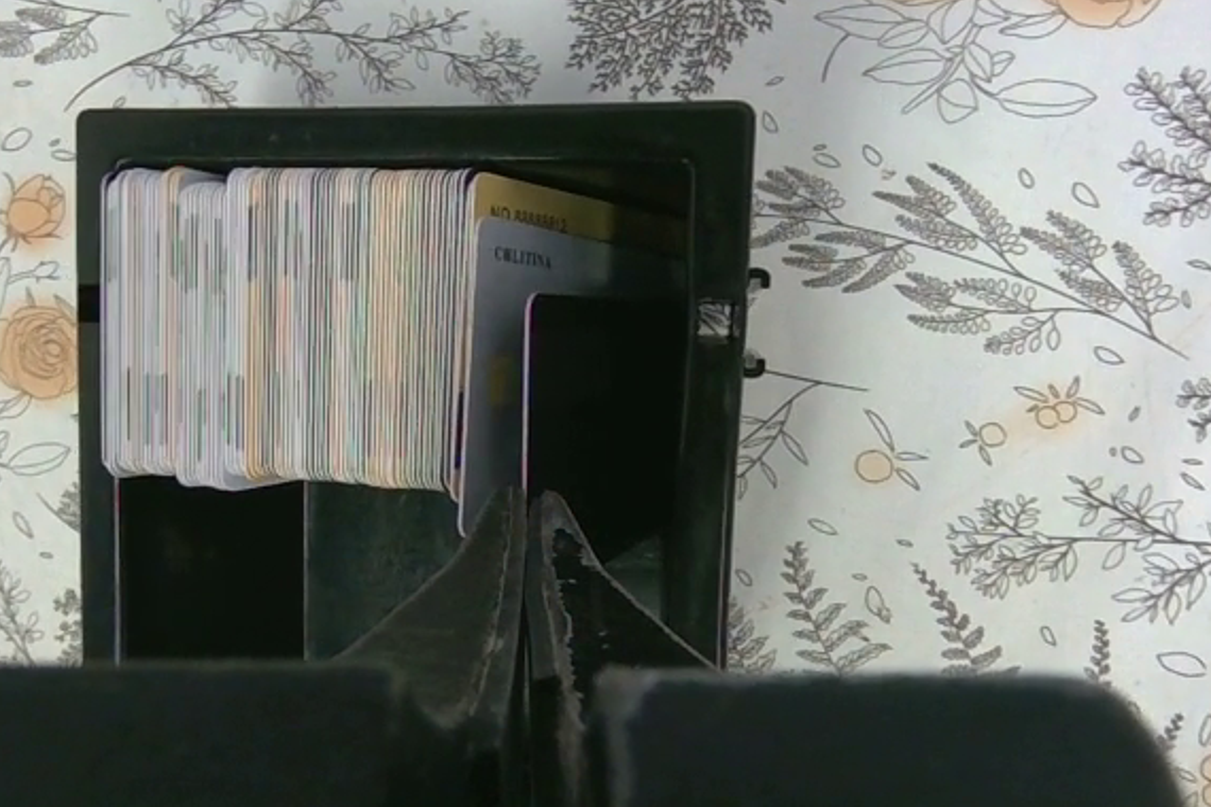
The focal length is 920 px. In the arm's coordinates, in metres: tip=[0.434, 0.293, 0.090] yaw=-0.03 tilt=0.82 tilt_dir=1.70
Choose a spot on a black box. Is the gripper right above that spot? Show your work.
Black box: at (251, 574)
Where the gripper would land: (591, 449)
Gap right in the picture ≈ -0.070 m
Gap up in the picture ≈ -0.023 m
Picture right, in the arm's axes = (cos(yaw), sin(yaw)) = (cos(-0.03), sin(-0.03)) = (1.000, -0.030)
Picture up, in the arm's axes = (-sin(yaw), cos(yaw)) = (0.030, 1.000)
Move = gap right × picture right + gap up × picture up = -0.070 × (1.000, -0.030) + (-0.023) × (0.030, 1.000) = (-0.071, -0.021) m
Goal = tip + move = (0.434, 0.293) + (-0.071, -0.021) = (0.363, 0.272) m
Distance to move = √((-0.071)² + (-0.021)²) = 0.074 m
Lined up (within 0.02 m)? 0.074 ≥ 0.02, so no
